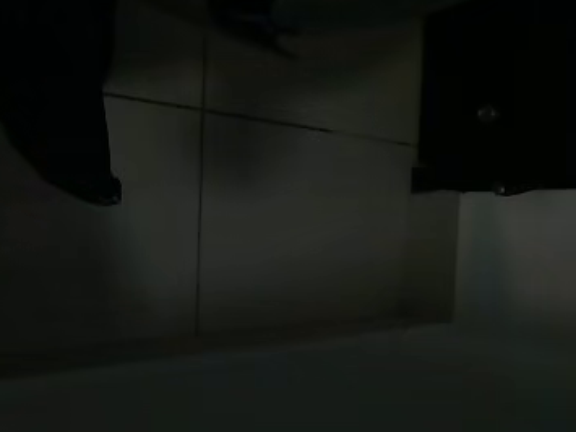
How much is the distance from the surface at column 197, row 202 to the surface at column 417, row 302, in millimetres? No need to be exact.
360

Measure the straight-line distance from the surface at column 468, row 211 to the surface at column 278, row 117. In millimetres, please. No need to be exact.
293

the surface at column 380, row 189 vs the surface at column 206, row 122, which is further away
surface at column 380, row 189

Which is closer to the camera if you compare the surface at column 208, row 117 and the surface at column 468, row 211?
surface at column 208, row 117

Range to the surface at column 197, row 202, in millimetres? No need to be exact.
694

Find out if the surface at column 417, row 302 is farther than 420 millimeters from the camera
Reply YES or NO.
YES.

